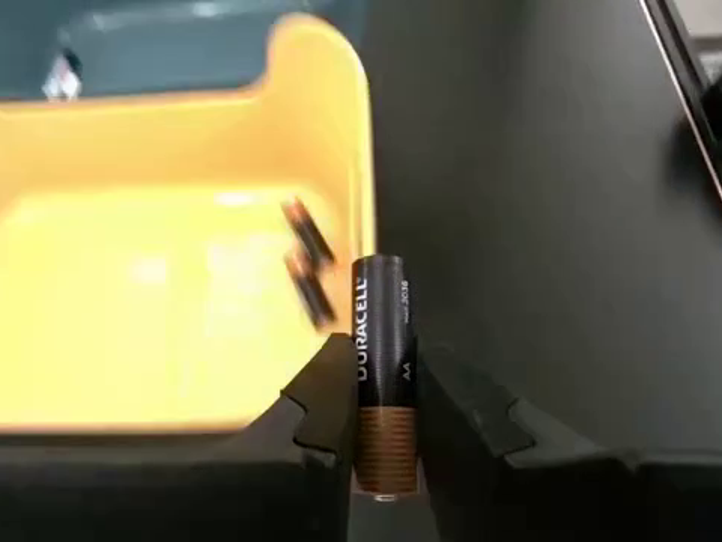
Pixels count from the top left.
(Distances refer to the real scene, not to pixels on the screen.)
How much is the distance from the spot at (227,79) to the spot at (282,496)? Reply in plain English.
Estimated: 41.9 centimeters.
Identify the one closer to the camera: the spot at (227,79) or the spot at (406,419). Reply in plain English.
The spot at (406,419) is nearer.
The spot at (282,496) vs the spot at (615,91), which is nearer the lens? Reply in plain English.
That would be the spot at (282,496).
